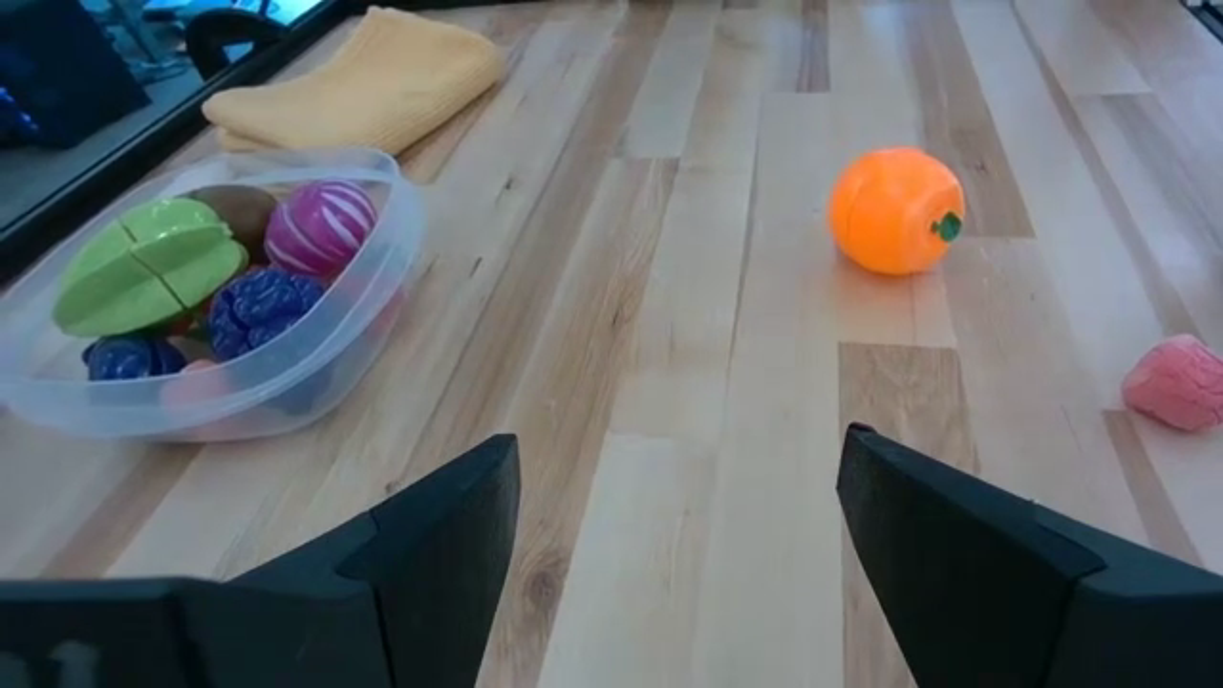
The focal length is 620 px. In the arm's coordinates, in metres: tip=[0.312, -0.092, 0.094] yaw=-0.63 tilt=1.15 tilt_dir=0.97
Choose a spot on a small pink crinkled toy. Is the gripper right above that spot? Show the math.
Small pink crinkled toy: pixel (1174, 381)
Where the gripper would land: (681, 675)
Error right in the picture ~ 0.174 m
Error up in the picture ~ 0.077 m
Picture right, in the arm's axes = (cos(yaw), sin(yaw)) = (cos(-0.63), sin(-0.63)) = (0.808, -0.589)
Picture up, in the arm's axes = (-sin(yaw), cos(yaw)) = (0.589, 0.808)
Move = error right * picture right + error up * picture up = 0.174 * (0.808, -0.589) + 0.077 * (0.589, 0.808) = (0.186, -0.040) m
New position = tip + move = (0.312, -0.092) + (0.186, -0.040) = (0.498, -0.132) m
Distance to move = sqrt(0.186**2 + (-0.040)**2) = 0.190 m
Lined up (within 0.02 m)? 0.190 >= 0.02, so no
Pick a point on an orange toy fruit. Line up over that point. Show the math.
Orange toy fruit: pixel (899, 193)
Where the gripper would land: (681, 675)
Error right in the picture ~ 0.105 m
Error up in the picture ~ 0.167 m
Picture right, in the arm's axes = (cos(yaw), sin(yaw)) = (cos(-0.63), sin(-0.63)) = (0.808, -0.589)
Picture up, in the arm's axes = (-sin(yaw), cos(yaw)) = (0.589, 0.808)
Move = error right * picture right + error up * picture up = 0.105 * (0.808, -0.589) + 0.167 * (0.589, 0.808) = (0.183, 0.073) m
New position = tip + move = (0.312, -0.092) + (0.183, 0.073) = (0.495, -0.019) m
Distance to move = sqrt(0.183**2 + 0.073**2) = 0.197 m
Lined up already (within 0.02 m)? 0.197 >= 0.02, so no
